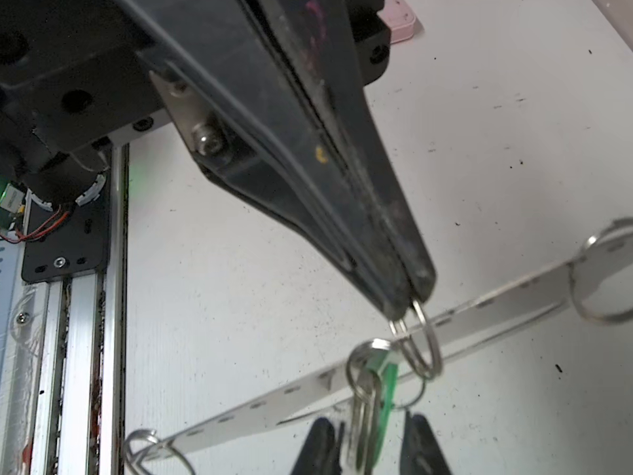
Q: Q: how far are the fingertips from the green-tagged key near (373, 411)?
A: 0.6cm
